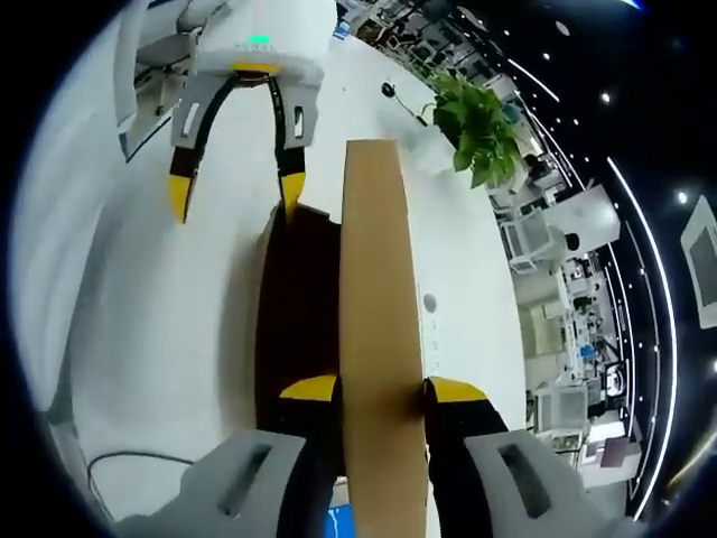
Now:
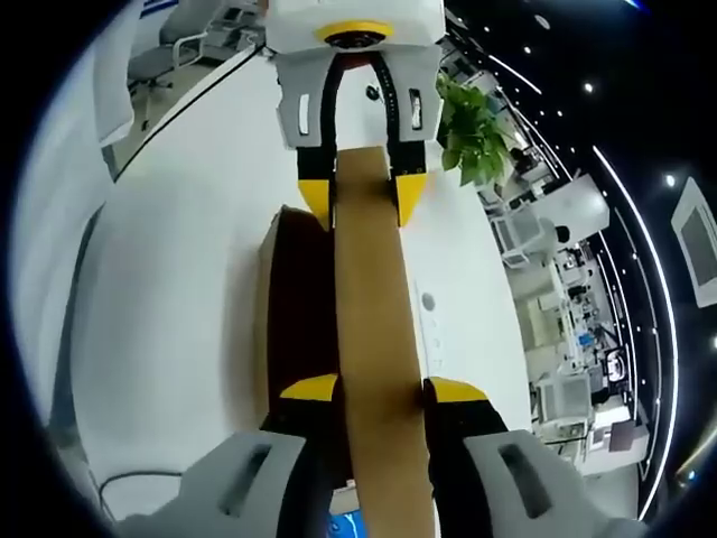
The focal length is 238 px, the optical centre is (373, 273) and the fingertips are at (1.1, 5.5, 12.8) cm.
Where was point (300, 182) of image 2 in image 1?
[287, 176]
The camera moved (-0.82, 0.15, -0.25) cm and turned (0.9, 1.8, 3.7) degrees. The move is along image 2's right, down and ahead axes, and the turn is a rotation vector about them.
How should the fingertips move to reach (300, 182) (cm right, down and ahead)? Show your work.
Match in image 1: (287, 176)
Lens distortion: too large to triangulate
Depth by eye ≈ 14.7 cm
Right of the camera ≈ -5.0 cm
Down from the camera ≈ -6.2 cm
From the fingertips = (right, down, depth) − fingertips = (-5.0, -6.2, 14.7) − (1.1, 5.5, 12.8) = (-6.1, -11.7, 1.9) cm
Would the fingertips close on that exact spot? no
